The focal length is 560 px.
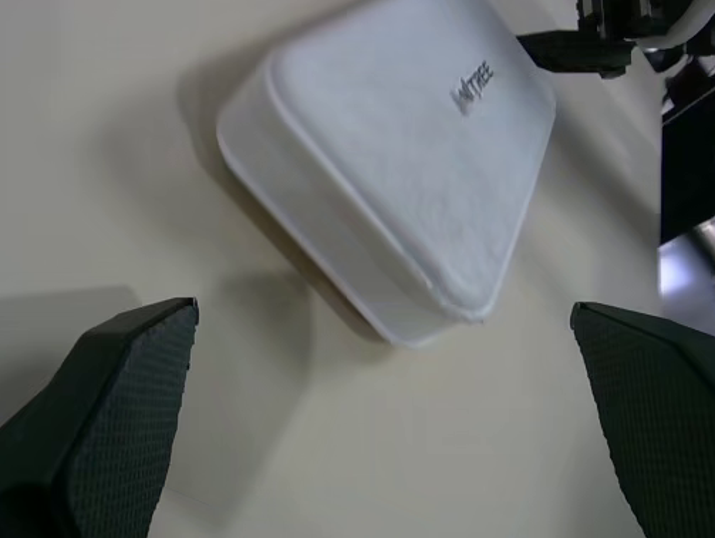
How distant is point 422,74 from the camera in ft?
0.58

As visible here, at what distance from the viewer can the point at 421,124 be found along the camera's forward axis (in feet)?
0.53

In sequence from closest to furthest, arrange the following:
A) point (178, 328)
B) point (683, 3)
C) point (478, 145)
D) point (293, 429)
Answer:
point (178, 328) < point (293, 429) < point (478, 145) < point (683, 3)

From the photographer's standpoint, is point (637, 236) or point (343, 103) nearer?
point (343, 103)

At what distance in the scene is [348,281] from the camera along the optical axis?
0.15m

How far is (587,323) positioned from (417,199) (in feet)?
0.18

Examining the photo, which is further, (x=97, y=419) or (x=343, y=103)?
(x=343, y=103)

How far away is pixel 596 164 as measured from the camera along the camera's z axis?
1.209ft

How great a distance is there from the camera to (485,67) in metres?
0.22

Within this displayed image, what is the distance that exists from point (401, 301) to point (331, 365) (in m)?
0.03

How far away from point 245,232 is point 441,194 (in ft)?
0.17

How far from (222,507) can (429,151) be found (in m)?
0.10

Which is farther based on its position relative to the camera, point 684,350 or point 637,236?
point 637,236

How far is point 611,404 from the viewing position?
8.9 cm

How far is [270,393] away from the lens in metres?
0.13

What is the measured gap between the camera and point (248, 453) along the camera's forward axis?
0.12 meters

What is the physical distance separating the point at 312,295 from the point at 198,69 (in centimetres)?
7.5

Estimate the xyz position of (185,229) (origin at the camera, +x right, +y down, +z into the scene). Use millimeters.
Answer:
(-42, -10, 136)

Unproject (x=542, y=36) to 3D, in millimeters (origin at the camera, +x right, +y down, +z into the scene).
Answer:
(102, -128, 310)

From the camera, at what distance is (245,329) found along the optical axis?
0.14 metres

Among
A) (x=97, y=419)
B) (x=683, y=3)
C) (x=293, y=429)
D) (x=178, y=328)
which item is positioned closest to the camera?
(x=97, y=419)

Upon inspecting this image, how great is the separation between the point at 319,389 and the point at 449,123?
0.09 m

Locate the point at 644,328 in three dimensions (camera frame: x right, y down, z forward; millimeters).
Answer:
(42, 9, 81)
